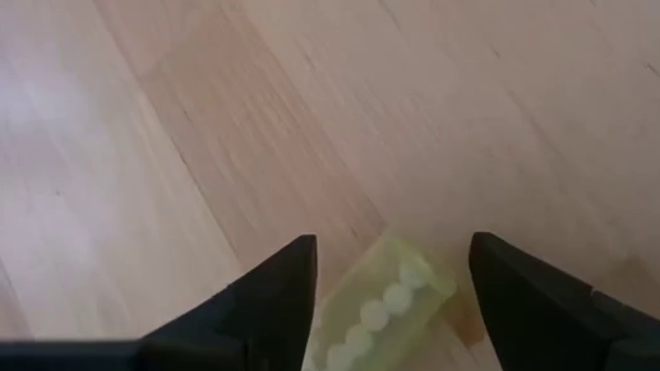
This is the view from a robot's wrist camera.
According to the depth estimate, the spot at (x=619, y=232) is 9cm from the camera.
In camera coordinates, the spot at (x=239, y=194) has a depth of 13cm.
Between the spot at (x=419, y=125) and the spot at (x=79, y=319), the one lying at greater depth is the spot at (x=79, y=319).
